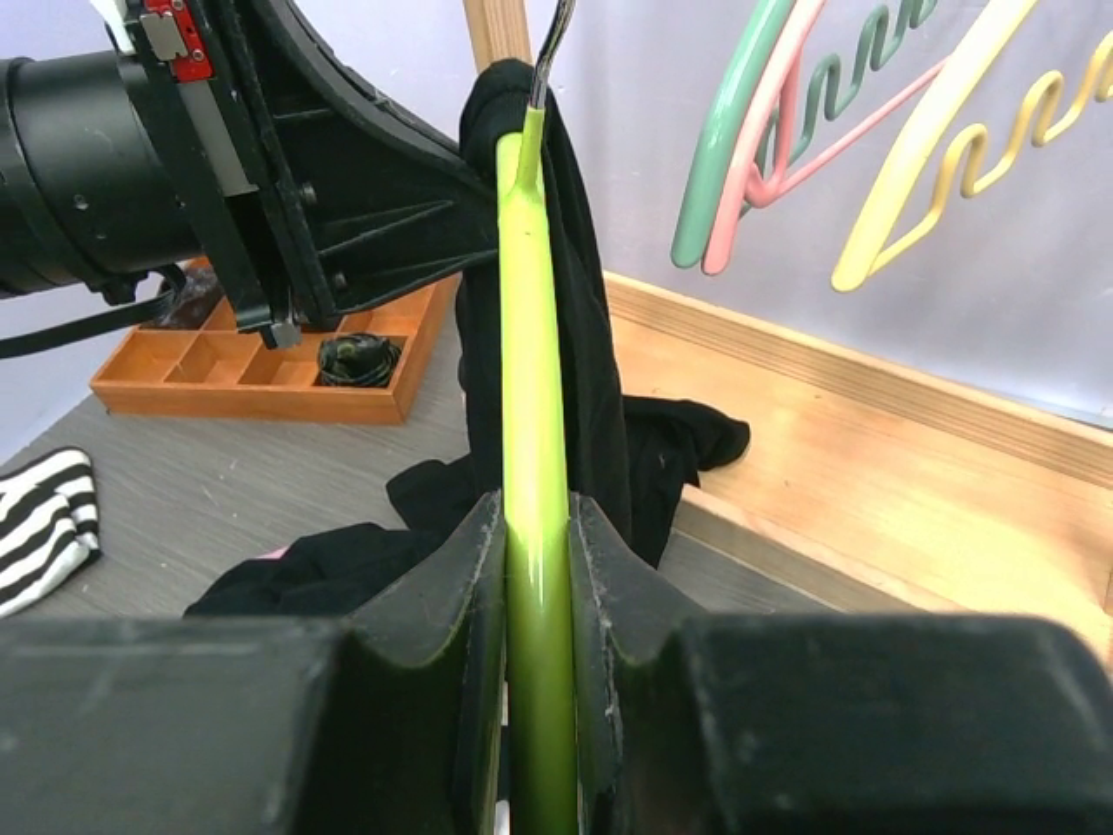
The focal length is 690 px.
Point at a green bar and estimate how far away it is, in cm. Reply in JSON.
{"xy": [534, 470], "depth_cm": 12.5}
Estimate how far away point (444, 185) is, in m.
0.211
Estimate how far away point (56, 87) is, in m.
0.168
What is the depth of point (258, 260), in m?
0.194
